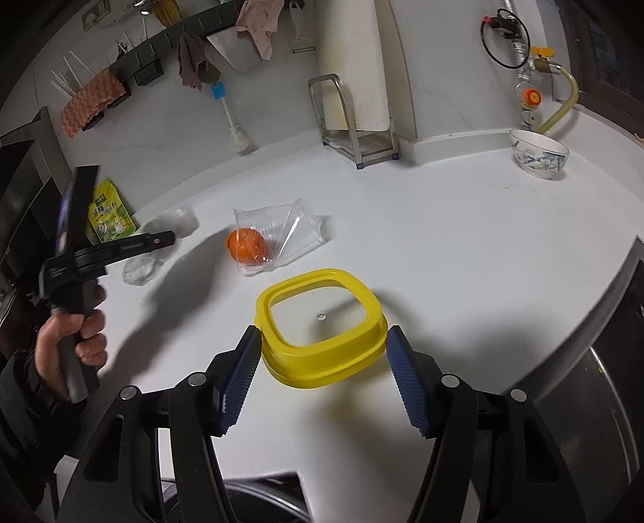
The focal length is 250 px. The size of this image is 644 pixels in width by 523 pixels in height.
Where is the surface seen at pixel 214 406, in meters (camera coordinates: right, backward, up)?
(-0.036, -0.067, -0.043)

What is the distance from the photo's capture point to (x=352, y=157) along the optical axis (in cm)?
40.0

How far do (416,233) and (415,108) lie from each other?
8.84 inches

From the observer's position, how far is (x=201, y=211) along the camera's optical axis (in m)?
0.439

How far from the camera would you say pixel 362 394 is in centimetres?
14.5

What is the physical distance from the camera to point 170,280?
29.3 cm

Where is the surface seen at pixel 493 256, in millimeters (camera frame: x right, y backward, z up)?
(161, -194, 18)

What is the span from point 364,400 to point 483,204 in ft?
0.859

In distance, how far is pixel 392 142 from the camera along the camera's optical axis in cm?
36.4

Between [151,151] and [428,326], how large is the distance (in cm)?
64.8

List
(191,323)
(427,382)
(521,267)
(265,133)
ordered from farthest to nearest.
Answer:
(265,133) → (191,323) → (521,267) → (427,382)

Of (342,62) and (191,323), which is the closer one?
(191,323)

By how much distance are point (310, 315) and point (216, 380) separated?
0.127 meters

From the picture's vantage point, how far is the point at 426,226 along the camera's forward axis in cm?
24.4

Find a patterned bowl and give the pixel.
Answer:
[539, 154]

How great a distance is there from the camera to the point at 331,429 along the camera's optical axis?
0.434ft

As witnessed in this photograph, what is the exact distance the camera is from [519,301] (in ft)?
0.507
